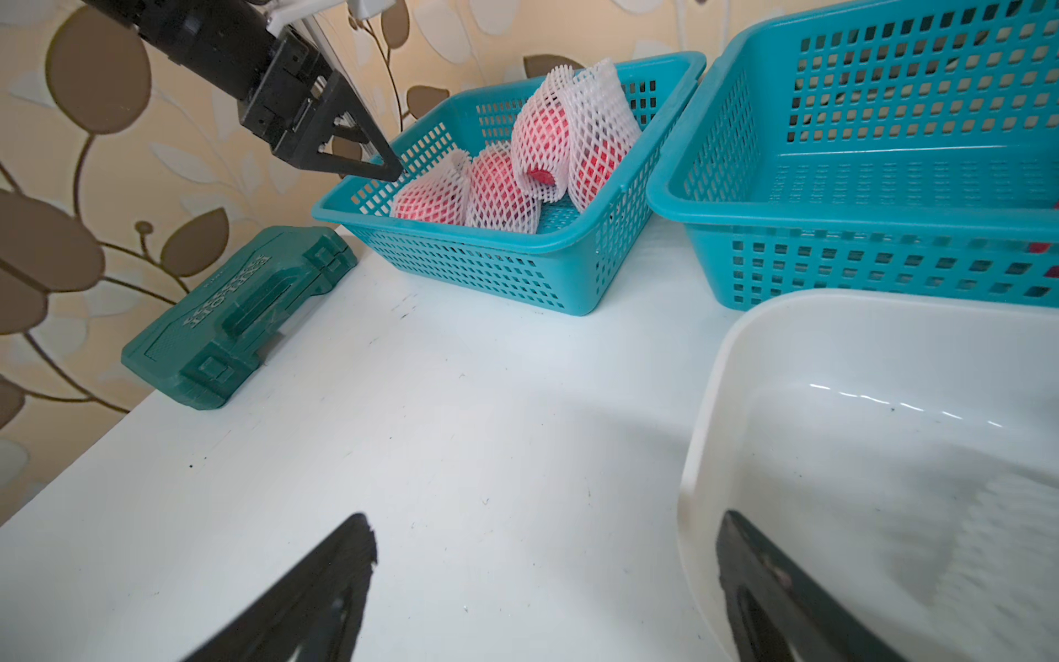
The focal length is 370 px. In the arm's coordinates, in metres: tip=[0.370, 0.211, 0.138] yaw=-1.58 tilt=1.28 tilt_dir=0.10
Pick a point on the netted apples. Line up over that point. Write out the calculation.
Netted apples: pixel (498, 192)
Spot straight below the gripper: (620, 627)
Error right in the image ≈ -0.064 m
Error up in the image ≈ 0.327 m
Image right, in the arm's axes = (cos(yaw), sin(yaw)) = (cos(-1.58), sin(-1.58)) = (-0.009, -1.000)
Image up, in the arm's axes = (-sin(yaw), cos(yaw)) = (1.000, -0.009)
Move = error right × image right + error up × image up = -0.064 × (-0.009, -1.000) + 0.327 × (1.000, -0.009) = (0.328, 0.061) m
Goal = tip + move = (0.370, 0.211) + (0.328, 0.061) = (0.698, 0.272) m
Length of the move = √(0.328² + 0.061²) = 0.334 m
Lined up before moving (within 0.02 m)? 0.334 ≥ 0.02, so no
